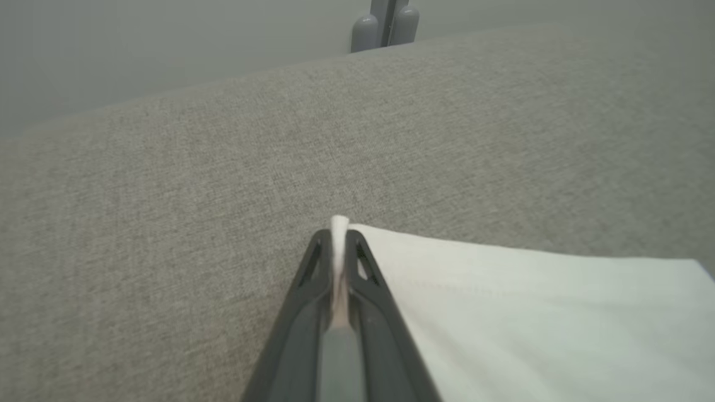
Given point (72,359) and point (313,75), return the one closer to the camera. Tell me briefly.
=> Looks like point (72,359).
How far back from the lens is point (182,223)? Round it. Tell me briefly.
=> Somewhere near 0.11 m.
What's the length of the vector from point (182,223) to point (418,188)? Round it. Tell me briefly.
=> Just about 0.09 m.
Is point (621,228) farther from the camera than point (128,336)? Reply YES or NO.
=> YES.
